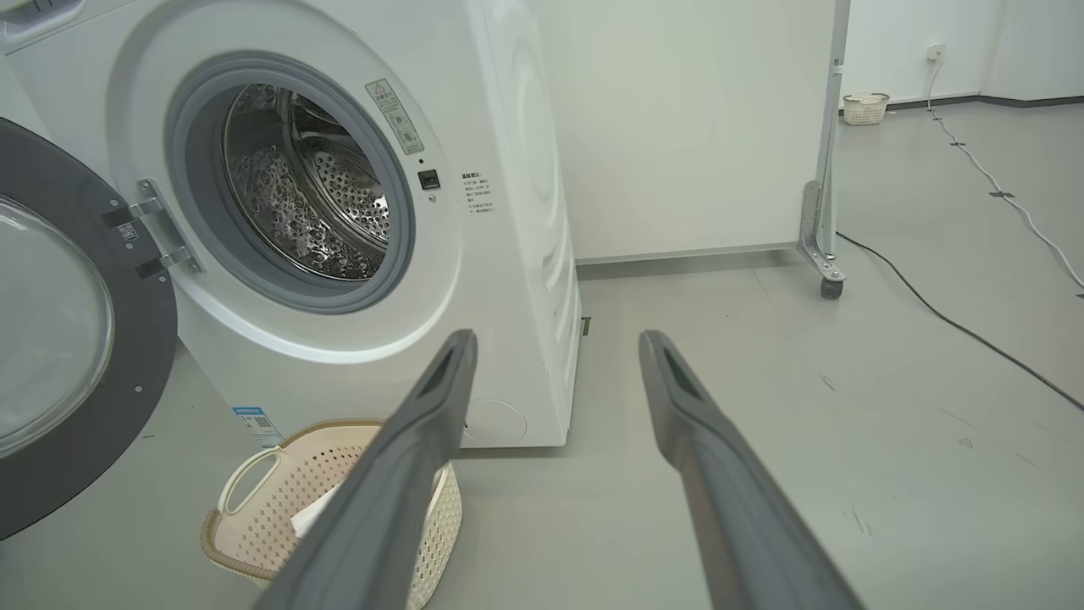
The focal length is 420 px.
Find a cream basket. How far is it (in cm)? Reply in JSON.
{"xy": [246, 536], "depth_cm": 55.0}
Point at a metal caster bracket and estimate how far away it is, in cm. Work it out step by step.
Location: (810, 197)
Edge pixels: (803, 195), (831, 299)
Apparent size = sqrt((831 - 803)^2 + (299 - 195)^2) = 108 px
True size: about 26.7 cm
Depth = focal length * true size / apparent size = 420 * 26.7 / 108 = 103.8 cm
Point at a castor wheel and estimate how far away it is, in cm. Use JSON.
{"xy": [830, 286], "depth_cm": 94.0}
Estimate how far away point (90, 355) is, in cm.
48.5
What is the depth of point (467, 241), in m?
0.506
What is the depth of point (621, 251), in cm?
114.7
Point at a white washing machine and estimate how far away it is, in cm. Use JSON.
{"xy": [310, 136], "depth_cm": 58.3}
